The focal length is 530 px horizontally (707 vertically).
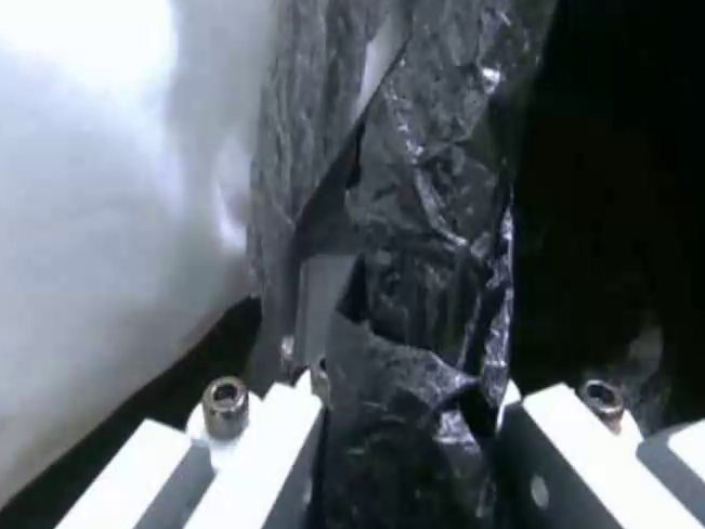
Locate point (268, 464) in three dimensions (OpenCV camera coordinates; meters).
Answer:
(-0.014, 0.024, 0.086)

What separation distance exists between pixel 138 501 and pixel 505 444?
0.213 ft

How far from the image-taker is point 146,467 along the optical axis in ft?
0.277

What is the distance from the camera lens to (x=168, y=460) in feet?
0.283

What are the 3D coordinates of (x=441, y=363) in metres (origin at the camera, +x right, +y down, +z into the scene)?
(0.016, 0.013, 0.098)

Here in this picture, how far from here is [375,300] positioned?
0.333 ft

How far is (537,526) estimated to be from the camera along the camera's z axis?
9.4cm

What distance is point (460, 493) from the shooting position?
94mm

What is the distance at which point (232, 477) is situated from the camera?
8.4 cm

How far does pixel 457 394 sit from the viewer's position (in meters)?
0.098

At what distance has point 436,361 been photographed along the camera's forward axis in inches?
3.86

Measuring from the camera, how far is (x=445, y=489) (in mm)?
94

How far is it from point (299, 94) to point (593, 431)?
120 millimetres

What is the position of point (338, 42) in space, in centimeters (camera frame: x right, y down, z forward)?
(-0.5, -5.6, 17.8)
